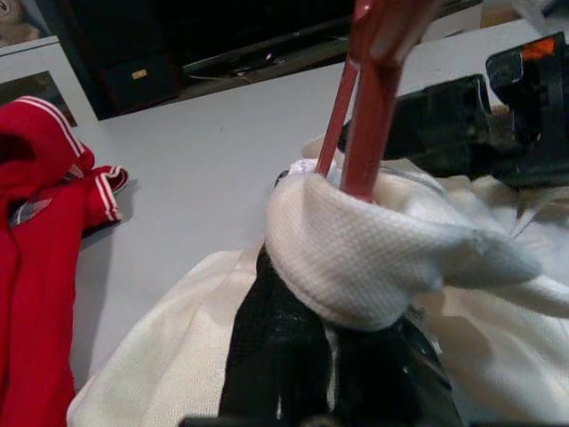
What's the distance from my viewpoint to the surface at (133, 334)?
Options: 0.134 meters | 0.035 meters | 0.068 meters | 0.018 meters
0.134 meters
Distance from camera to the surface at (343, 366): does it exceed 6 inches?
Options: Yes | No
No
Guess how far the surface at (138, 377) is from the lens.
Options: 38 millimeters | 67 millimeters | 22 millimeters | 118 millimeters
118 millimeters
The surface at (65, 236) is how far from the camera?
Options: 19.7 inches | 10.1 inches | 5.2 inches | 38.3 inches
10.1 inches
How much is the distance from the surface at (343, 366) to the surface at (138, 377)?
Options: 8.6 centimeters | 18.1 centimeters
8.6 centimeters
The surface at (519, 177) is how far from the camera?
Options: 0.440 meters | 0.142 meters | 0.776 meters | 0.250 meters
0.142 meters
